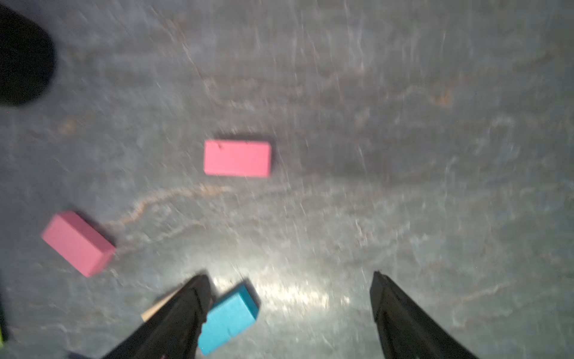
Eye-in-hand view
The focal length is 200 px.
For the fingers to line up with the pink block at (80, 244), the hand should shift 202 mm left.
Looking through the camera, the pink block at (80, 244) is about 195 mm away.
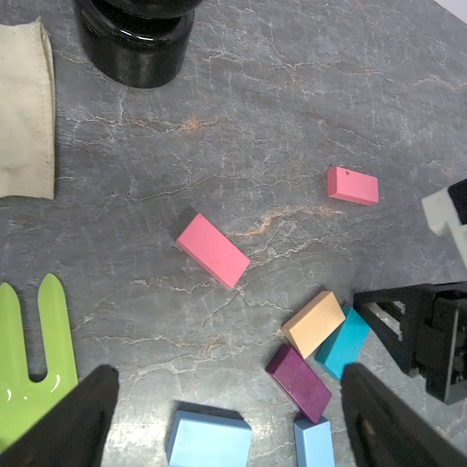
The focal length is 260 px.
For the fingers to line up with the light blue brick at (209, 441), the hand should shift 10 mm left.
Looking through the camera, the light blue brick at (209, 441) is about 194 mm away.
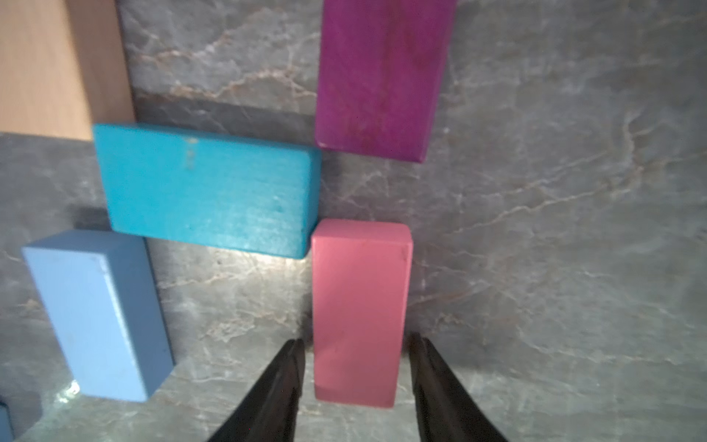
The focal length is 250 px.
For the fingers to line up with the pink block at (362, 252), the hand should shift 2 mm right.
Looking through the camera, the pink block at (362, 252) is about 72 mm away.
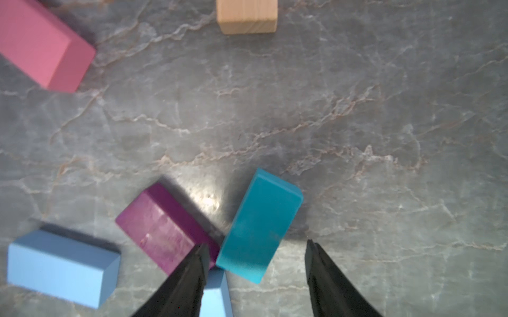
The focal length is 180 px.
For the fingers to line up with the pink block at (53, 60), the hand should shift 101 mm left.
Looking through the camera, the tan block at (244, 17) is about 85 mm away.
